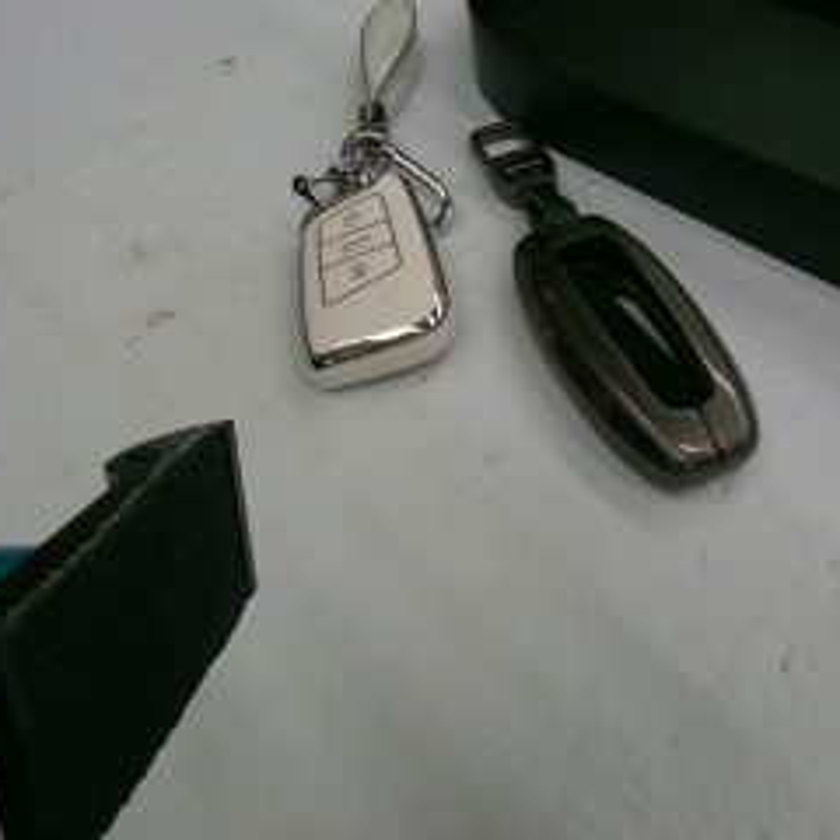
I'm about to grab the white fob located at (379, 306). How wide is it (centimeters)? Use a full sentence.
The physical width of the white fob located at (379, 306) comes out to 3.7cm.
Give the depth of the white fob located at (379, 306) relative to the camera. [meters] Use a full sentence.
The white fob located at (379, 306) lies at roughly 0.198m from the camera.
